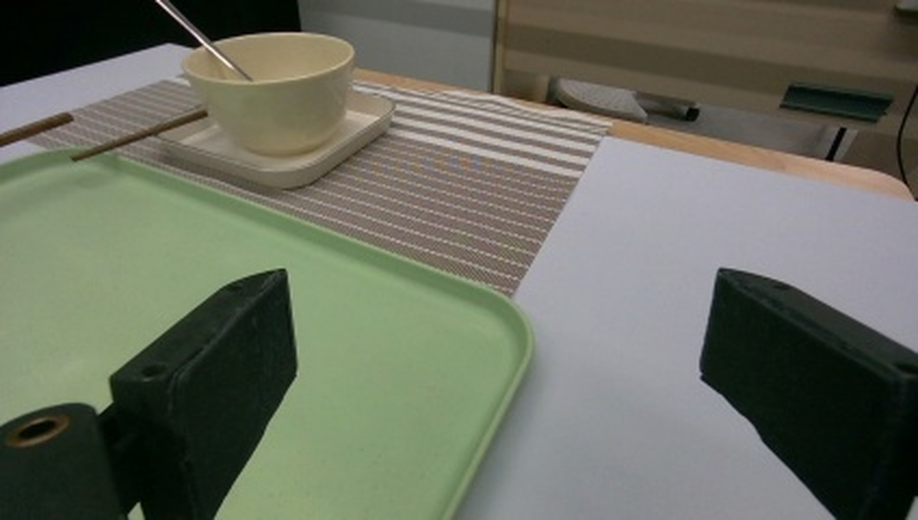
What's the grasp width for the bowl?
0.10 m

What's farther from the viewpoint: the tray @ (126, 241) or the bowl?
the bowl

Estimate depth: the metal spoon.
0.36 m

